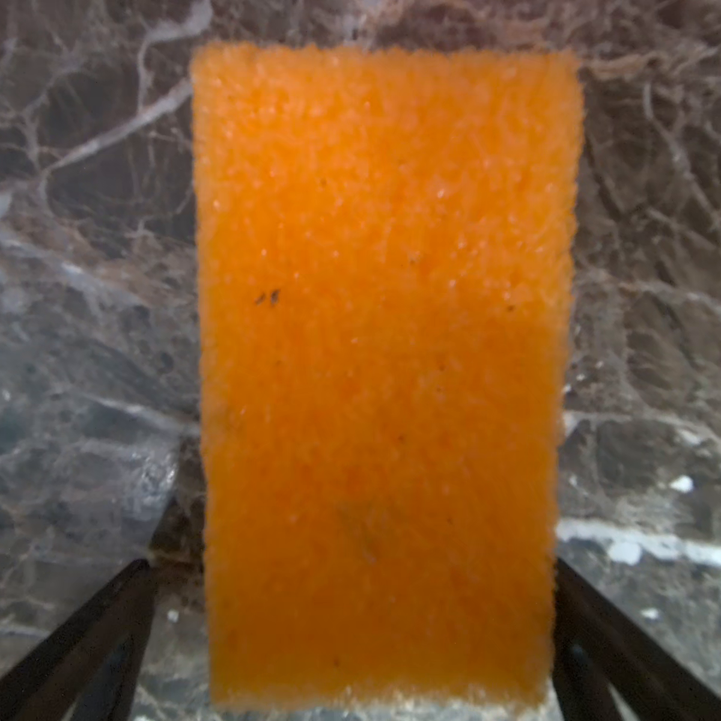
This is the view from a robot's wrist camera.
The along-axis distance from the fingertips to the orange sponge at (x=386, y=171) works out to 1.6 centimeters.
